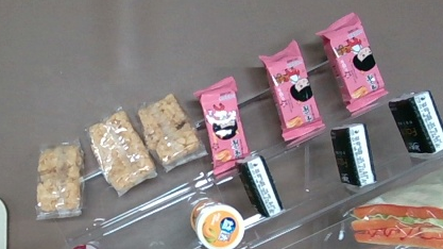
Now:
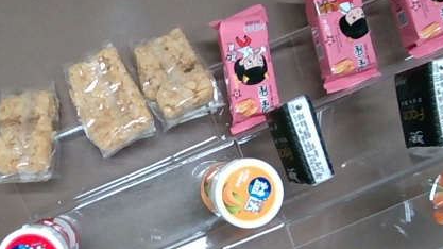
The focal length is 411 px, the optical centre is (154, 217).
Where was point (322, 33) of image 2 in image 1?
[278, 98]
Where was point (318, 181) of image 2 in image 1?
[271, 215]
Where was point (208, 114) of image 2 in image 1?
[197, 158]
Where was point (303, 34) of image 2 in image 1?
[267, 93]
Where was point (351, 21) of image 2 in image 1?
[299, 89]
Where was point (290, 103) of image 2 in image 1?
[249, 162]
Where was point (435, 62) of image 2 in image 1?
[351, 128]
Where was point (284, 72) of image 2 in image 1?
[255, 120]
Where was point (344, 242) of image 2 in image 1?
[306, 248]
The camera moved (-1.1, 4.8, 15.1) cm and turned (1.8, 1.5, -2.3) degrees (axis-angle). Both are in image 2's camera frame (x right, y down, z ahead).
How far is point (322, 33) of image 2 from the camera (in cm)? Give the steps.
Match in image 1: (278, 98)
Lens distortion: small
Without the rotation = (278, 98) rotated by (-1.8, -1.5, 2.3) degrees = (270, 117)
Shift in y = 117 - 33 = 84 px
Pixels from centre = 117 - 217 = -100 px
Depth = (focal length * move down - pixels from centre * move ahead) / shift = (411 * 4.8 - (-100) * 15.1) / 84 = (1972.8 - (-1510)) / 84 = 3482.8 / 84 = 41.5 cm
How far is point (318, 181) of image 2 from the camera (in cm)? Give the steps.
Match in image 1: (271, 215)
Lens distortion: small
Without the rotation = (271, 215) rotated by (-1.8, -1.5, 2.3) degrees = (259, 232)
Shift in x = 259 - 318 = -59 px
Pixels from centre = 259 - 154 = 105 px
Depth = (focal length * move right - pixels from centre * move ahead) / shift = (411 * (-1.1) - 105 * 15.1) / (-59) = (-452.1 - 1585.5) / (-59) = -2037.6 / (-59) = 34.5 cm
